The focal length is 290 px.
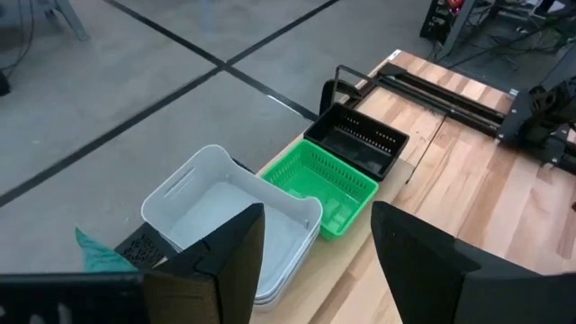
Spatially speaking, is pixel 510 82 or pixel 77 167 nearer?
pixel 77 167

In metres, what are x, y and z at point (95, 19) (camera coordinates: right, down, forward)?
(-1.848, -1.381, 2.730)

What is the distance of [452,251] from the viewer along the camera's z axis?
0.066 m

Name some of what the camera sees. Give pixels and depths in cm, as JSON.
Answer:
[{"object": "black basket", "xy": [357, 142], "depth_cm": 58.1}, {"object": "green basket", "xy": [325, 184], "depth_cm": 53.1}, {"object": "teal plant", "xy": [94, 252], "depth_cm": 28.4}]

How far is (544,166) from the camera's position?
630mm

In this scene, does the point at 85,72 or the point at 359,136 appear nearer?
the point at 359,136

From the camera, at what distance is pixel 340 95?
2.424 ft

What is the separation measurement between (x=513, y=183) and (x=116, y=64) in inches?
104.13

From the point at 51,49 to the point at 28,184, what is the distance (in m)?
1.446

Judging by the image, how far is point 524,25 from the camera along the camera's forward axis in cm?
247.8

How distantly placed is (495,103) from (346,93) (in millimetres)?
395

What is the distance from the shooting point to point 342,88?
71.9cm

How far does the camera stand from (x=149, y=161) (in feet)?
5.547

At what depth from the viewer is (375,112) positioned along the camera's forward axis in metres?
0.723

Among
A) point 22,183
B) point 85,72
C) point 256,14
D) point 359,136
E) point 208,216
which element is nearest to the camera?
point 208,216

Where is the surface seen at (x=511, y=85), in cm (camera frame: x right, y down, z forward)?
(153.6, -55.1, 200.6)

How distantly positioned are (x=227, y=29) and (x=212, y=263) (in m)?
2.931

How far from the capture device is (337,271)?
44.1 cm
